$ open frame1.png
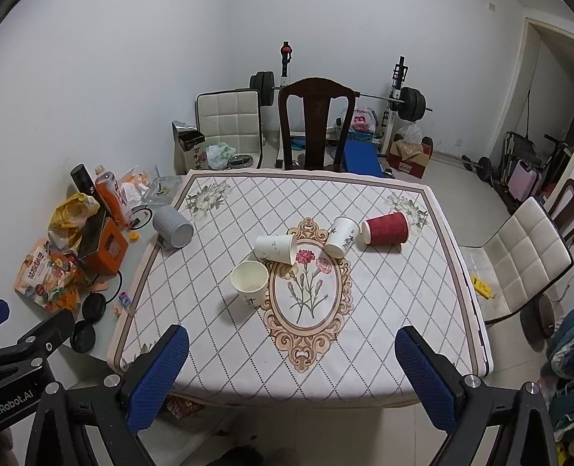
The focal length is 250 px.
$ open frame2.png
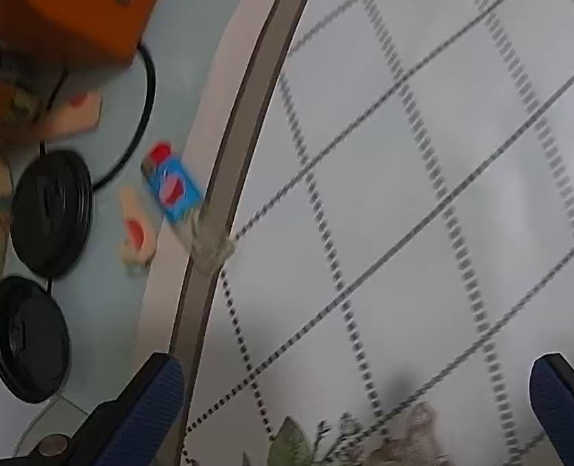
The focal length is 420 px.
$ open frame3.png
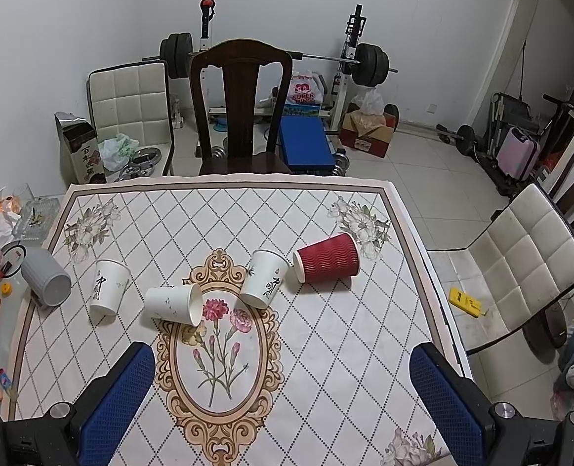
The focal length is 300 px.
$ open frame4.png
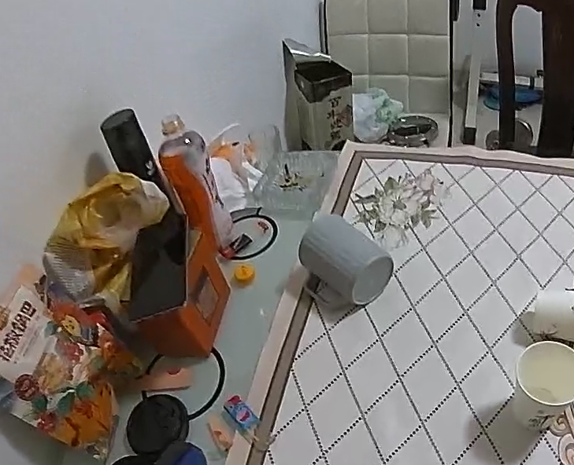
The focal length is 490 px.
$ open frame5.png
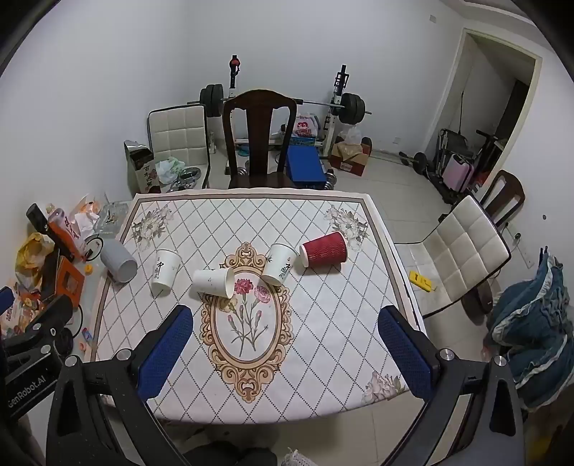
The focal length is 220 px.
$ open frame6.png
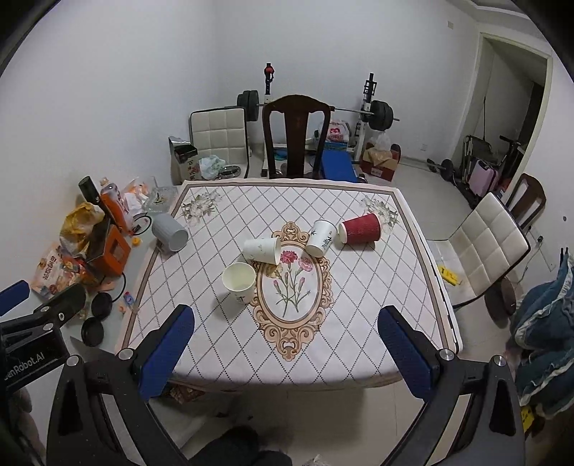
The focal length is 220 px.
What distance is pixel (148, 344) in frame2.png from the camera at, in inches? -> about 9.0 inches
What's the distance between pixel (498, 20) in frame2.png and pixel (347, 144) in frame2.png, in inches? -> about 4.1 inches
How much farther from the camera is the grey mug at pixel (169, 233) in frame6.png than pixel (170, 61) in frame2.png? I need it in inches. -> 12.2 inches
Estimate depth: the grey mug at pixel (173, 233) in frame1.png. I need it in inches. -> about 22.9 inches
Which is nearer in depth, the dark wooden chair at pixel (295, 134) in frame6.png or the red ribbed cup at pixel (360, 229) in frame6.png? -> the red ribbed cup
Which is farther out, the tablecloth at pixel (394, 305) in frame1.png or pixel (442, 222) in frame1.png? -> pixel (442, 222) in frame1.png
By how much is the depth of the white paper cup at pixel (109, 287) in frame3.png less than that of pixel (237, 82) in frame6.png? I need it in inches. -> 54.2 inches
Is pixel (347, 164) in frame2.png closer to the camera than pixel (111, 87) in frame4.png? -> yes
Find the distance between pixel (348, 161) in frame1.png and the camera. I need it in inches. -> about 71.5 inches
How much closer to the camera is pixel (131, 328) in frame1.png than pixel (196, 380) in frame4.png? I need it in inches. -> 5.0 inches
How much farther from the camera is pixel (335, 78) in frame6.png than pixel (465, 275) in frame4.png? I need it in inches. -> 47.0 inches
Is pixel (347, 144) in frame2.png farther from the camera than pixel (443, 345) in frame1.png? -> no
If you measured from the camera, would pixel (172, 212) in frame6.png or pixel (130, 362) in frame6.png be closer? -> pixel (130, 362) in frame6.png
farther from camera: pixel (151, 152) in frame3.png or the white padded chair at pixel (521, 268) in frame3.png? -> pixel (151, 152) in frame3.png
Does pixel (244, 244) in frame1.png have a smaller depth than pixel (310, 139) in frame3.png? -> yes
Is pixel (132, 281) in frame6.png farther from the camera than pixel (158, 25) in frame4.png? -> no
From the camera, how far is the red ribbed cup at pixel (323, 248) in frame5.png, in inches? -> about 21.6 inches
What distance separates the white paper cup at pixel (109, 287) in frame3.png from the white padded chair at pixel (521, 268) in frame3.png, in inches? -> about 47.8 inches
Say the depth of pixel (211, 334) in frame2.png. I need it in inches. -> about 8.5 inches
